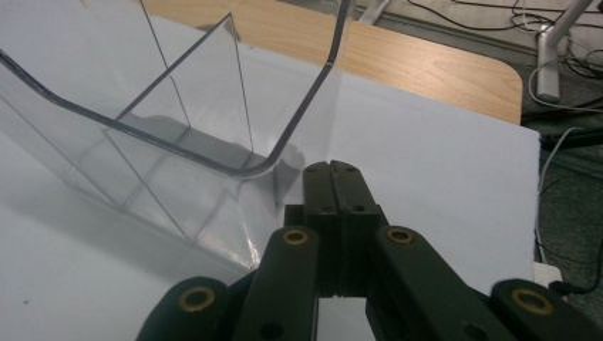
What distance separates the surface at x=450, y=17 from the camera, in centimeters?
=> 139.3 cm
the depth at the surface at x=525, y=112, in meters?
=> 1.076 m
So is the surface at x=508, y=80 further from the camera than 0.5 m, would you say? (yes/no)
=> No
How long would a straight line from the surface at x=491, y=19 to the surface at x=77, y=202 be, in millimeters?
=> 1735 mm
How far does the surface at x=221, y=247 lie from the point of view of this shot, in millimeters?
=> 137 mm
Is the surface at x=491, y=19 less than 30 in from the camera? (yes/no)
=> No
